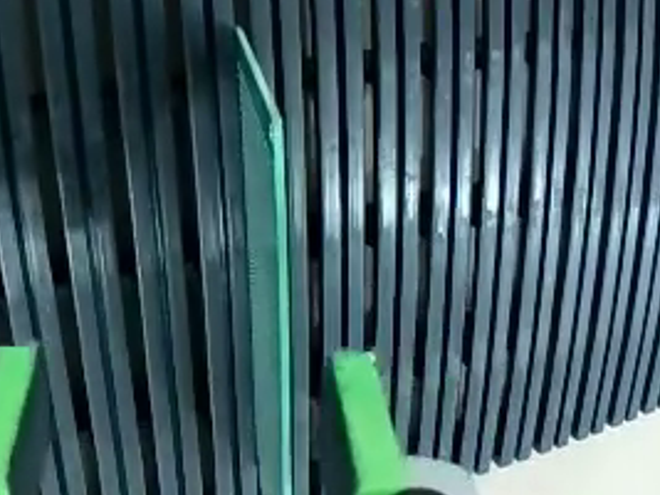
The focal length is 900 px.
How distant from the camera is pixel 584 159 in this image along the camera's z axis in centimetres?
24.7

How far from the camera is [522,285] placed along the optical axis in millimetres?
256

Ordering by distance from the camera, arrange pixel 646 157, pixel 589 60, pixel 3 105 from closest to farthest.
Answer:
pixel 3 105
pixel 589 60
pixel 646 157

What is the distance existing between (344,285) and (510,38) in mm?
78

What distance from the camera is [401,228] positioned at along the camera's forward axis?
233mm

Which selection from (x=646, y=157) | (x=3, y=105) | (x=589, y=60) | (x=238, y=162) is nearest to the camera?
(x=3, y=105)

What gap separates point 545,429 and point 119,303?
0.152 meters

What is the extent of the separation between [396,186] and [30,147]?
9.2 centimetres

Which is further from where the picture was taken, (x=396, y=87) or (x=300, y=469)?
(x=300, y=469)

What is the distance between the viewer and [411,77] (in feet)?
0.709

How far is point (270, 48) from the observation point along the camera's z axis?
0.197 m

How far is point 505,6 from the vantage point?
0.725 ft

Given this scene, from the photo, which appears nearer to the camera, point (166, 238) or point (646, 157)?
point (166, 238)

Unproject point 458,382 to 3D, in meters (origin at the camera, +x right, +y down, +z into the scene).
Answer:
(0.039, 0.040, 0.262)

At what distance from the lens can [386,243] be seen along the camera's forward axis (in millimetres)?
232

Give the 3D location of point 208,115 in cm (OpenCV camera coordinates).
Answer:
(-2.8, -3.0, 20.0)

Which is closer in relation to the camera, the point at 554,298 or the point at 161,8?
the point at 161,8

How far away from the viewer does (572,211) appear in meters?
0.253

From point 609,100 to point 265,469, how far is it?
5.55 inches

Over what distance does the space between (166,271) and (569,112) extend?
121 millimetres

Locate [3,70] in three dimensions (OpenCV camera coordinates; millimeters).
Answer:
(-70, -38, 177)

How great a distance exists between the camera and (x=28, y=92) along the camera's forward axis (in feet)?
0.591

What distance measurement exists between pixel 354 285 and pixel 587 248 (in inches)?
3.04
